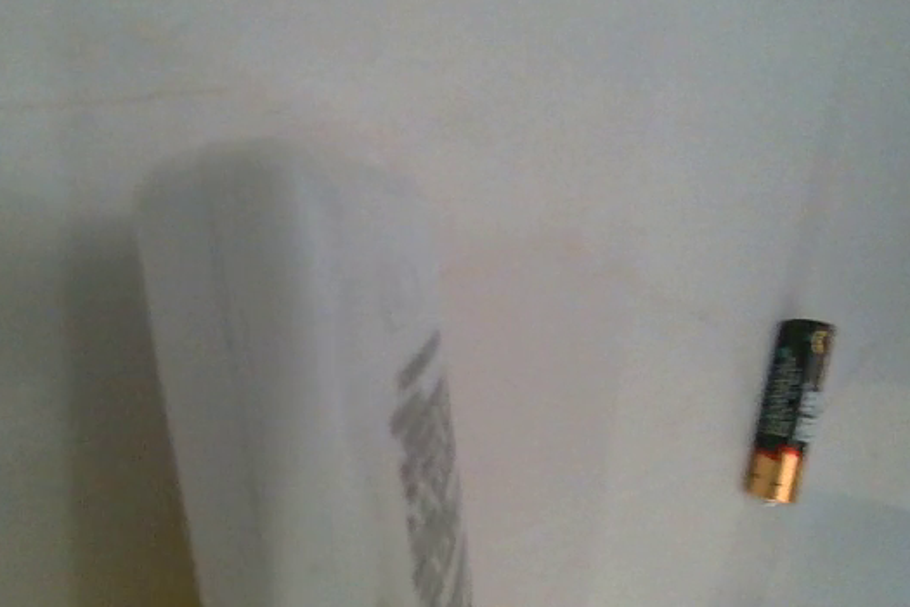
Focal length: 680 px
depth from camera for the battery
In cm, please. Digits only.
15.5
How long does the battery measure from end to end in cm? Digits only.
4.3
